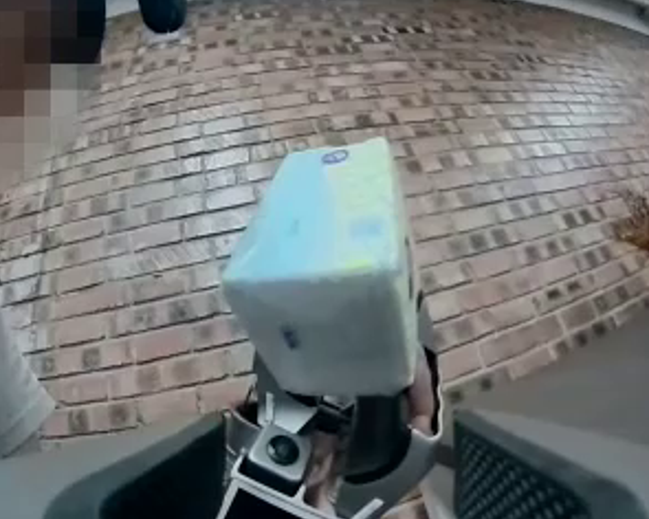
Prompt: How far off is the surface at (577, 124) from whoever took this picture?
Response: The surface at (577, 124) has a depth from the camera of 0.937 metres.

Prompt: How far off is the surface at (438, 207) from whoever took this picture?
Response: The surface at (438, 207) has a depth from the camera of 0.733 metres.

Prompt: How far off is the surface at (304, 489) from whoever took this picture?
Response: The surface at (304, 489) has a depth from the camera of 0.147 metres.

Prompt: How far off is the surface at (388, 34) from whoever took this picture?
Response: The surface at (388, 34) has a depth from the camera of 1.039 metres.

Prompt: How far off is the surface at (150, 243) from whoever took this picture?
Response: The surface at (150, 243) has a depth from the camera of 0.648 metres.

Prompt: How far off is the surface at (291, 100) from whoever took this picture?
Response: The surface at (291, 100) has a depth from the camera of 0.848 metres.

